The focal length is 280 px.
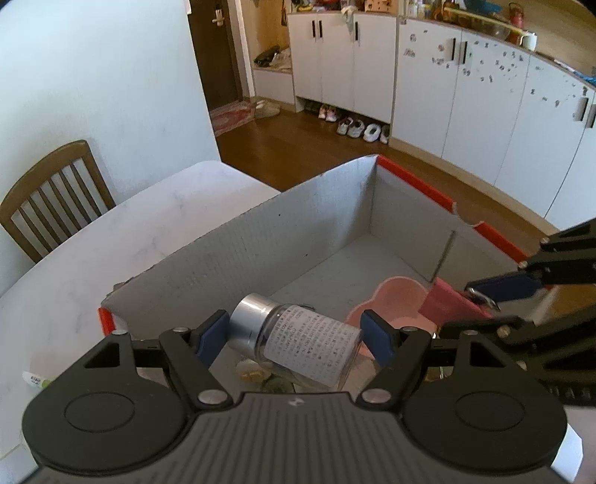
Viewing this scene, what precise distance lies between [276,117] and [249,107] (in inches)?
16.49

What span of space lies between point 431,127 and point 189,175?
163.3 cm

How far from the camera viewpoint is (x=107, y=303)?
167mm

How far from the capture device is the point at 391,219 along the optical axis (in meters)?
0.286

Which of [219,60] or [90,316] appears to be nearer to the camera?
[90,316]

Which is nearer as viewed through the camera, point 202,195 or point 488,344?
point 488,344

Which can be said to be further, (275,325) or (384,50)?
(384,50)

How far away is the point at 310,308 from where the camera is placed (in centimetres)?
27.3

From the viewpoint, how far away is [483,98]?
112.4 centimetres

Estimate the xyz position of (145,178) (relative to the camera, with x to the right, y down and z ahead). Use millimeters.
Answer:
(-641, -300, 1046)

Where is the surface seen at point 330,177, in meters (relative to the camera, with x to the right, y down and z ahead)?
(0.032, -0.063, 0.241)

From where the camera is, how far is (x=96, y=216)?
0.937m

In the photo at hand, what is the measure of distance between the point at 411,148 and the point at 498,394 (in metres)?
1.996

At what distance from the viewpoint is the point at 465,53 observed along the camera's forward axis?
3.364 ft

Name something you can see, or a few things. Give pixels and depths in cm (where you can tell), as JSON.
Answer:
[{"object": "clear bottle", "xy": [298, 346]}, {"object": "white cardboard box", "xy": [261, 253], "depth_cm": 24.4}, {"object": "white bench", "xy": [112, 238], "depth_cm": 37.0}, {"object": "pink heart-shaped dish", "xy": [395, 302], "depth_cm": 21.7}]

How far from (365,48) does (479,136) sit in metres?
0.932

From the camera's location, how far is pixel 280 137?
2.095 meters

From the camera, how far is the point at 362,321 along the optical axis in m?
0.135
